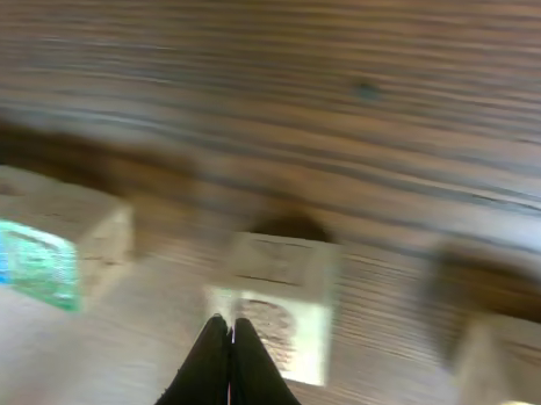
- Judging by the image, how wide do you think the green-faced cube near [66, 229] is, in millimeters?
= 45
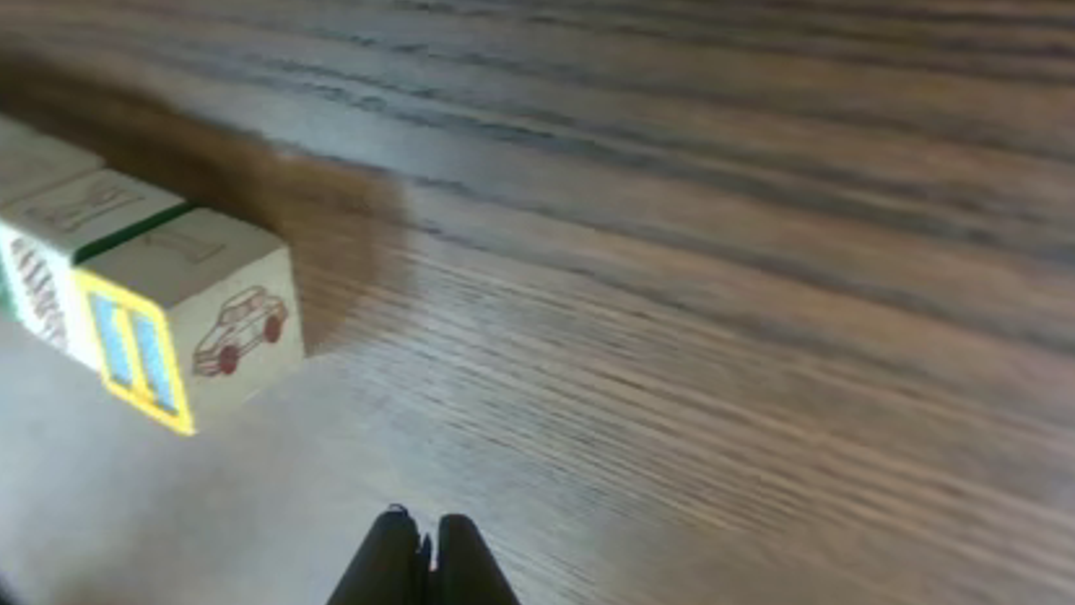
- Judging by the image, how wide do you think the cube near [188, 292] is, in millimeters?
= 42
